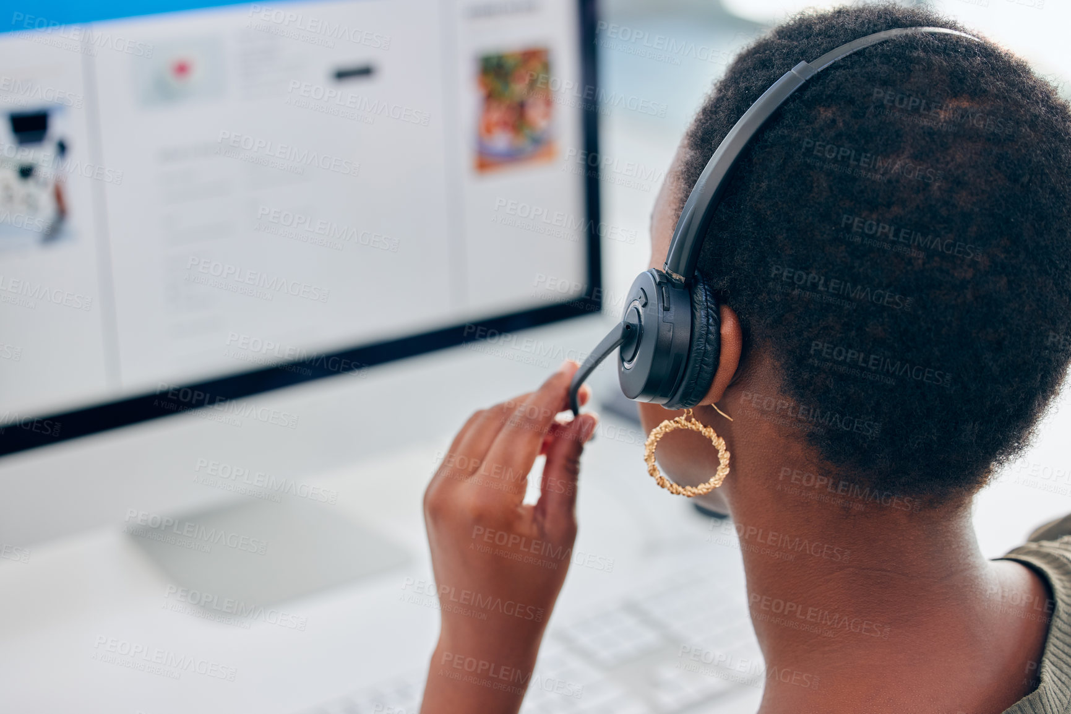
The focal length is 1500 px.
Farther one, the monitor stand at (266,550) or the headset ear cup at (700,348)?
The monitor stand, I'd say.

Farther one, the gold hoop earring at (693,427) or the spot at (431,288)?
The spot at (431,288), I'd say.

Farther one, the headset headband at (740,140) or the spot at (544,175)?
The spot at (544,175), I'd say.

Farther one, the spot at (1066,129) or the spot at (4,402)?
The spot at (4,402), I'd say.

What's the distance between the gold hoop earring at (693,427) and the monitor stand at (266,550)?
Roughly 17.1 inches in a straight line.

